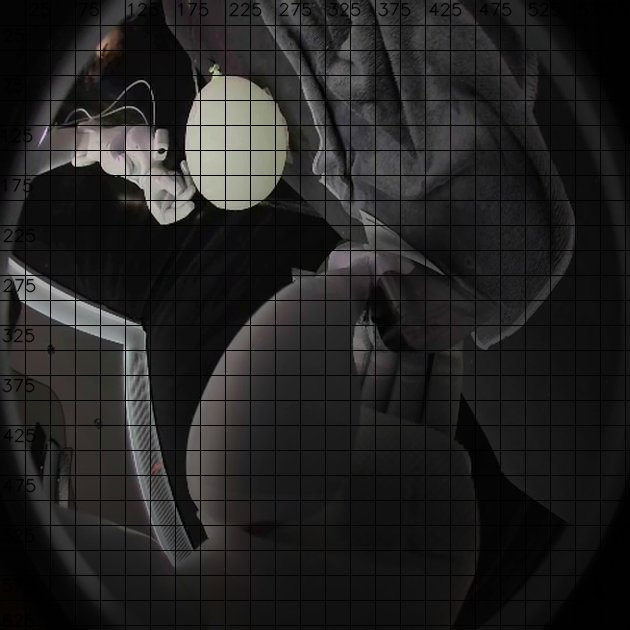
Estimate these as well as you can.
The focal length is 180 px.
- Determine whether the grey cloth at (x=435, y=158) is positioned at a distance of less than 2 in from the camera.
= No.
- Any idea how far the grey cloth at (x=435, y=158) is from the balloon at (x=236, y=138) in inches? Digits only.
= 8.6
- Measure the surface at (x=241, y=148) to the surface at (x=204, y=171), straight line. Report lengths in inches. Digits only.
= 2.2
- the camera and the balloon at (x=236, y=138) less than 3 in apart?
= No.
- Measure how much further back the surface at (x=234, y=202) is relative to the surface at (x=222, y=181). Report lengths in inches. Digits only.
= 1.3
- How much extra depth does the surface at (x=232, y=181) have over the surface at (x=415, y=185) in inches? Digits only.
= 4.0
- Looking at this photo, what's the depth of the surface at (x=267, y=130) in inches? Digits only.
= 7.2
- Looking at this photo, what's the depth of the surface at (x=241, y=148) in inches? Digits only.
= 6.9
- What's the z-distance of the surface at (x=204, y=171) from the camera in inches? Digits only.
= 6.9
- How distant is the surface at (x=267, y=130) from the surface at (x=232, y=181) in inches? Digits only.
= 2.9
